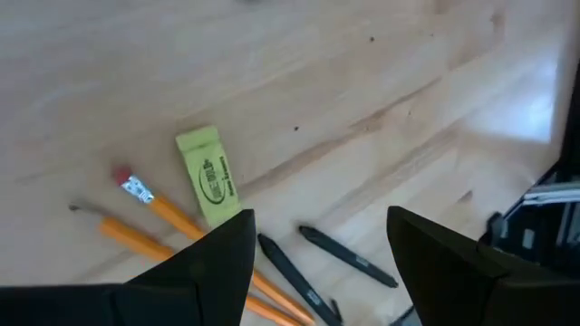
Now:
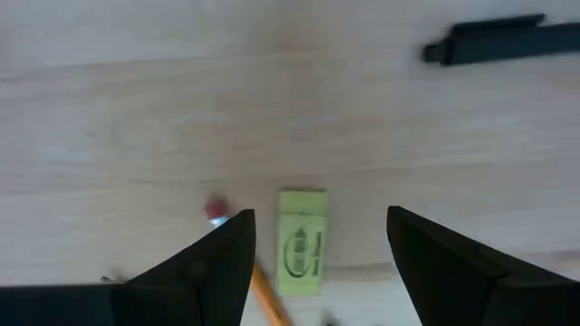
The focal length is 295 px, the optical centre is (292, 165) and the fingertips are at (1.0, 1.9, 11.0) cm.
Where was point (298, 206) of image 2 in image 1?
[195, 142]
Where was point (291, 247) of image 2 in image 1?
[204, 178]
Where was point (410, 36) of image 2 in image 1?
out of view
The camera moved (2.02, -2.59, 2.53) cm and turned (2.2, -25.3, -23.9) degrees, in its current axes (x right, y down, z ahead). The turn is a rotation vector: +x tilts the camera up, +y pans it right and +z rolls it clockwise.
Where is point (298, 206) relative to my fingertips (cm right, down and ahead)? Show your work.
Same point in image 1: (195, 142)
Lens distortion: small
With the camera's turn undone = (195, 142) rotated by (-2.2, 25.3, 23.9) degrees = (340, 145)
Parallax in y = 145 - 206 = -61 px
Pixels from centre = 145 - 165 = -20 px
Depth = (focal length * move down - pixels from centre * move ahead) / parallax = (295 * (-2.59) - (-20) * 2.53) / (-61) = (-764.05 - (-50.6)) / (-61) = -713.45 / (-61) = 11.7 cm
Right of the camera = (x - centre x) * depth / focal length = (298 - 292) * 11.7 / 295 = 0.2 cm
Down from the camera = (y - centre y) * depth / focal length = (206 - 165) * 11.7 / 295 = 1.6 cm
From the fingertips = (right, down, depth) - fingertips = (0.2, 1.6, 11.7) - (1.0, 1.9, 11.0) = (-0.8, -0.3, 0.7) cm
Between the fingers? maybe
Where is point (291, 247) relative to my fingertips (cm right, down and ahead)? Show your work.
Same point in image 1: (204, 178)
Lens distortion: small
With the camera's turn undone = (204, 178) rotated by (-2.2, 25.3, 23.9) degrees = (333, 180)
Parallax in y = 180 - 247 = -67 px
Pixels from centre = 180 - 165 = 15 px
Depth = (focal length * move down - pixels from centre * move ahead) / parallax = (295 * (-2.59) - 15 * 2.53) / (-67) = (-764.05 - 37.95) / (-67) = -802 / (-67) = 12.0 cm
Right of the camera = (x - centre x) * depth / focal length = (291 - 292) * 12.0 / 295 = 0.0 cm
Down from the camera = (y - centre y) * depth / focal length = (247 - 165) * 12.0 / 295 = 3.3 cm
From the fingertips = (right, down, depth) - fingertips = (0.0, 3.3, 12.0) - (1.0, 1.9, 11.0) = (-1.0, 1.4, 1.0) cm
Between the fingers? maybe
